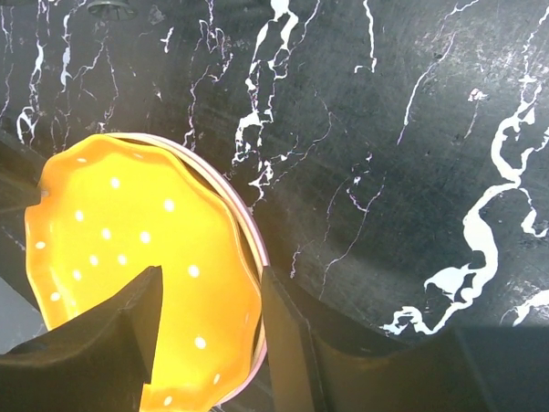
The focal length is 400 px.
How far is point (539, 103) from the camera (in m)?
0.17
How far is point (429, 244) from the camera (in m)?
0.20
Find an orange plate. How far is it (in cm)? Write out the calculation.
Pixel: (126, 216)
Edge pixels: (42, 178), (248, 368)
Size in pixels = sqrt((248 - 42)^2 + (368 - 178)^2) = 280 px
Physical size: about 19.1 cm
Depth = focal length * physical size / size in pixels = 400 * 19.1 / 280 = 27.3 cm
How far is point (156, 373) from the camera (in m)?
0.29
